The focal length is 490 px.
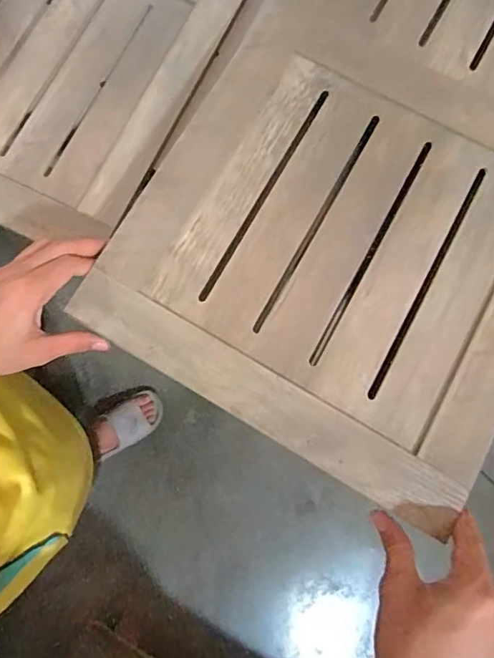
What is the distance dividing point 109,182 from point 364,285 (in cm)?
29.9

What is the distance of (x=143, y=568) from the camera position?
143.9 centimetres

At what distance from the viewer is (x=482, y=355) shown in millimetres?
470

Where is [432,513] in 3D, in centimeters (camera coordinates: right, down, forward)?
(15.0, 14.8, 44.8)

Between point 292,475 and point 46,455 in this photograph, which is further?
point 292,475

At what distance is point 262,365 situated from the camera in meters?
0.459

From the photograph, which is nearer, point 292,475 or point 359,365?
point 359,365

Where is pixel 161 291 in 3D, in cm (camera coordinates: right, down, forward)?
(-8.4, -4.0, 46.0)

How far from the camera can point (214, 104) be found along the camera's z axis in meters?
0.496

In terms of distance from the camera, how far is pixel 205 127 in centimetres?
49.2

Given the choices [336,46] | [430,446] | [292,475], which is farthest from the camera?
[292,475]

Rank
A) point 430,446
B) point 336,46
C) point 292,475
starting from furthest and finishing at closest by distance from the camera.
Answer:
point 292,475 > point 336,46 > point 430,446

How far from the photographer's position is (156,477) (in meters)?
1.454

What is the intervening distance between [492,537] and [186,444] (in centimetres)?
90.4

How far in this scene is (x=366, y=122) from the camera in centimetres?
50.9

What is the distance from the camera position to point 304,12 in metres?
0.519

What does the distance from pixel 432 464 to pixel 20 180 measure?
510 mm

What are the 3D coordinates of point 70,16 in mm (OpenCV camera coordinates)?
(-224, -395, 565)

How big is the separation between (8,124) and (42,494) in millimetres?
416

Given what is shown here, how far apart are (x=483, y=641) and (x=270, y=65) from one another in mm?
526

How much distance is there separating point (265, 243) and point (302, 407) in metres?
0.158

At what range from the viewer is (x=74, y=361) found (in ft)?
4.869
